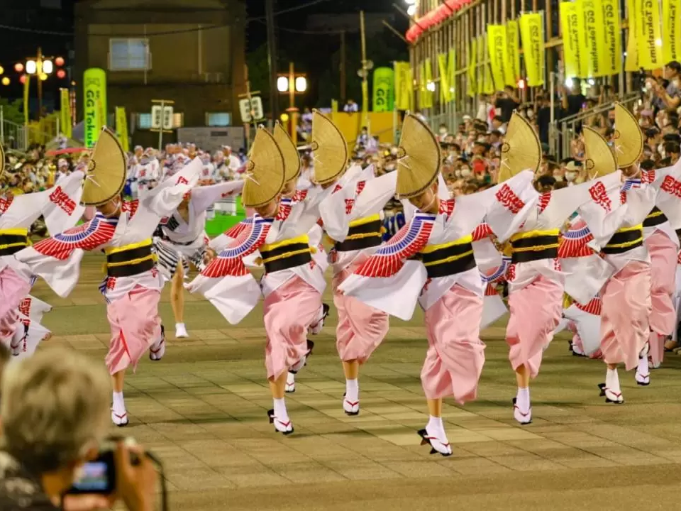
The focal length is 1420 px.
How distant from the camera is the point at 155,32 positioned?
68138mm

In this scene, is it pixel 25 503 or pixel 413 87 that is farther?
pixel 413 87

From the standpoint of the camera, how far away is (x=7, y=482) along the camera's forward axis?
2.90 meters

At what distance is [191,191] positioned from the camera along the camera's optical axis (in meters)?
11.0

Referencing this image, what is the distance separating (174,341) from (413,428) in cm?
569

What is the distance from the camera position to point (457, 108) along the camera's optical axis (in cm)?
5134

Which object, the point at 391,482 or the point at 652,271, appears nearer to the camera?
the point at 391,482

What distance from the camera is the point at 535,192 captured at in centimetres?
937

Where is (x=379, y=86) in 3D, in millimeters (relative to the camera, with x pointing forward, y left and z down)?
(53373, -1484, -6377)

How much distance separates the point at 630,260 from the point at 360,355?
7.30 ft

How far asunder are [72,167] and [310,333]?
79.2 ft

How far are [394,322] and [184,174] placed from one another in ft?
19.5

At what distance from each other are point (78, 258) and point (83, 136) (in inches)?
1751

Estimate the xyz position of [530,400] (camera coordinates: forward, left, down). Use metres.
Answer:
(10.36, -1.39, 1.06)

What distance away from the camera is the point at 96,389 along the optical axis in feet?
9.69

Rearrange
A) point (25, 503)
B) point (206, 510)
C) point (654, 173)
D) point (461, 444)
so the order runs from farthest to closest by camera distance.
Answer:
point (654, 173), point (461, 444), point (206, 510), point (25, 503)

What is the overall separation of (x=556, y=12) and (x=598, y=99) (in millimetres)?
11610

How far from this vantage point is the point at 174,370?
41.4 feet

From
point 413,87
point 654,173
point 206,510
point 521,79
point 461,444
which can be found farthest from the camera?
point 413,87

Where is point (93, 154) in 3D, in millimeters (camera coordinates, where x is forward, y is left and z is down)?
(10206, 1781, -728)

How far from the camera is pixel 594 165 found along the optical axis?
10896mm

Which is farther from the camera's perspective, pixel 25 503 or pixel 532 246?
pixel 532 246

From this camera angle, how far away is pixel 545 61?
36367 mm
